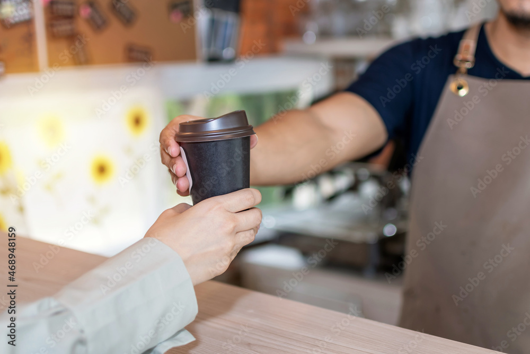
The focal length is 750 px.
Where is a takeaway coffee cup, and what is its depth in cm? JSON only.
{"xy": [216, 154], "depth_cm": 87.6}
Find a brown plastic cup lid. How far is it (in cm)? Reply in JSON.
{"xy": [215, 128], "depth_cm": 86.2}
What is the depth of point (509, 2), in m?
1.238
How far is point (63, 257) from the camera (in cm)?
107.8
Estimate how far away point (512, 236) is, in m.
1.208
